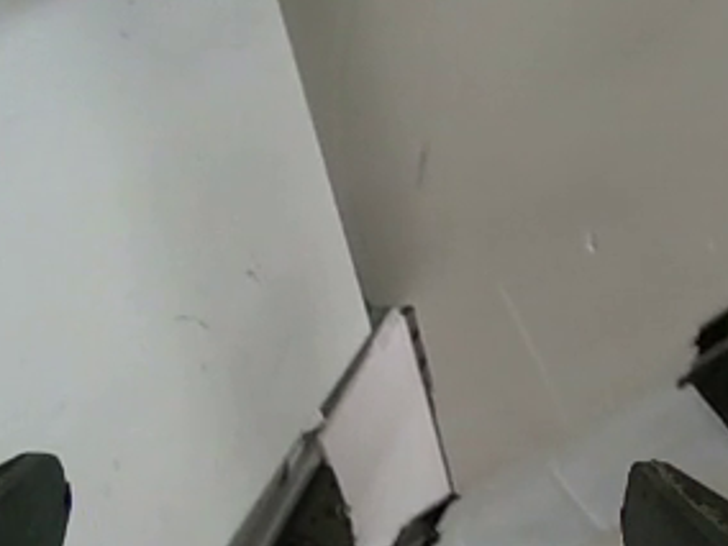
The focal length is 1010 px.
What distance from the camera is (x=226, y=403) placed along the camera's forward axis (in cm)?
63.7

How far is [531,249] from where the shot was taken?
0.843 metres

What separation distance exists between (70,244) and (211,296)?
13.2 centimetres

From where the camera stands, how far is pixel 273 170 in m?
0.715

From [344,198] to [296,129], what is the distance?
140 mm

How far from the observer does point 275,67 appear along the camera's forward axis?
73.0 centimetres

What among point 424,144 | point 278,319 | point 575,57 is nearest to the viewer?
point 278,319

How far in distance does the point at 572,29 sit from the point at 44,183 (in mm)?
421

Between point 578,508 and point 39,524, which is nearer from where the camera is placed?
point 39,524

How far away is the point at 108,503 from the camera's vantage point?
0.522 m

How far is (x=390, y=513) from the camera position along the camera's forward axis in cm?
85.4

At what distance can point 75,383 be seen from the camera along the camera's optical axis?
0.507 m

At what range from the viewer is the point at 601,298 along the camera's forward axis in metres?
0.841

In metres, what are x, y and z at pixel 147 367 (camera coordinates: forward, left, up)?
(0.561, 0.121, -0.053)

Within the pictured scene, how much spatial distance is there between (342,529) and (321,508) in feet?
0.130

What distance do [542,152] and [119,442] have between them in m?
0.423

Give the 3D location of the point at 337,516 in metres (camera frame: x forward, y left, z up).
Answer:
(0.752, 0.020, -0.185)

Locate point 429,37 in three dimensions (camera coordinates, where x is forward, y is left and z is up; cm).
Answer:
(79.1, -5.0, 17.9)

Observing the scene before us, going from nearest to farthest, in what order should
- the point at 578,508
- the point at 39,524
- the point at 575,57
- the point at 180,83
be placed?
the point at 39,524 < the point at 578,508 < the point at 180,83 < the point at 575,57

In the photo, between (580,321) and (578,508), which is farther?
(580,321)

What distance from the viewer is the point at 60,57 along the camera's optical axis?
0.518 m

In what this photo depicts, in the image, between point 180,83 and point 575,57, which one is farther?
point 575,57

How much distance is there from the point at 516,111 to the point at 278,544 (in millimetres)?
376
